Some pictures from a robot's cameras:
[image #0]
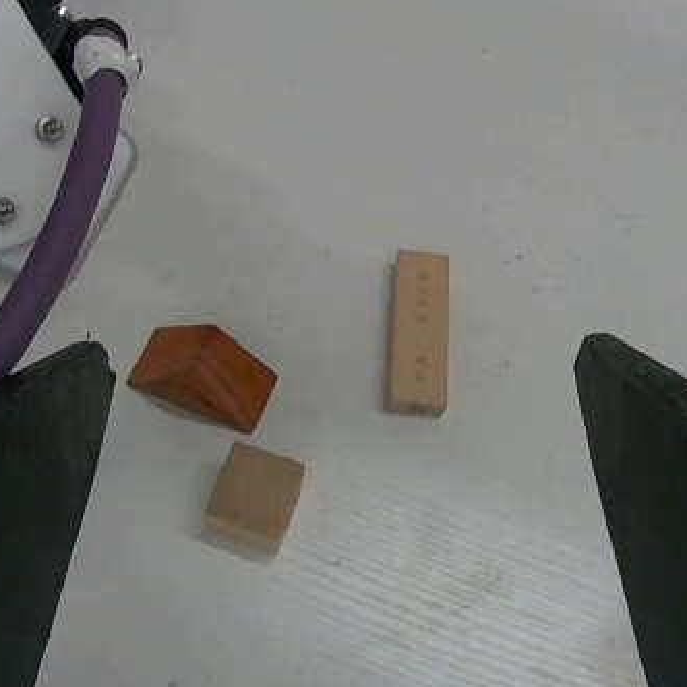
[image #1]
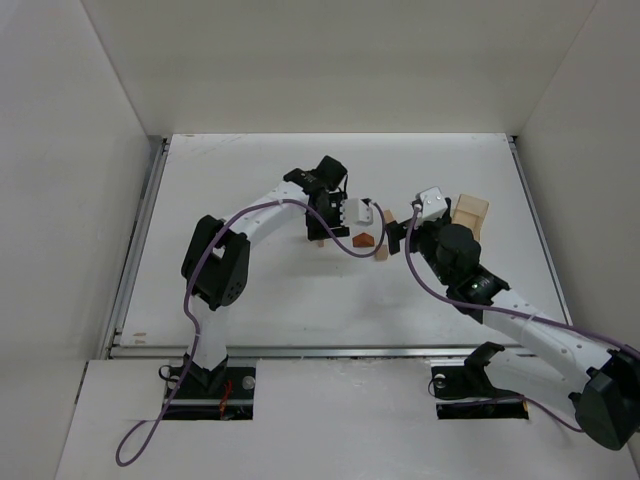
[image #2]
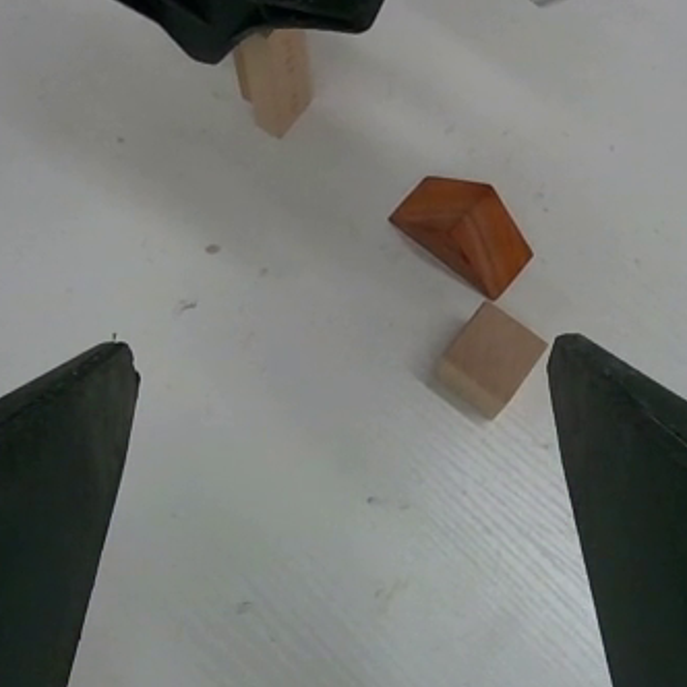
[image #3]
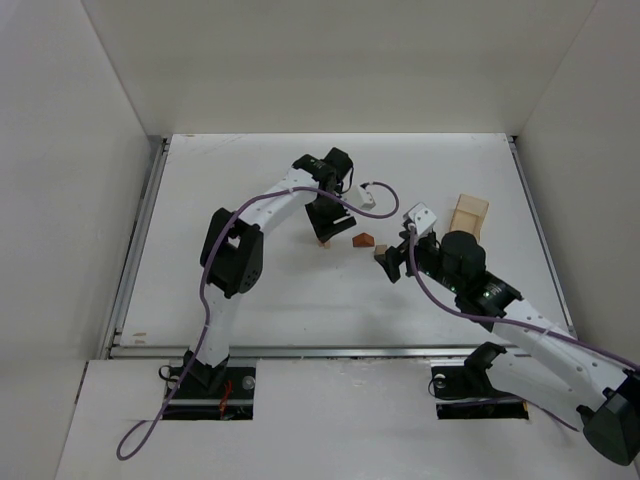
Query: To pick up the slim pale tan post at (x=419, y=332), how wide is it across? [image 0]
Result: 1.0 inches
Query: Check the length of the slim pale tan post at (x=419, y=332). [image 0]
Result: 3.0 inches
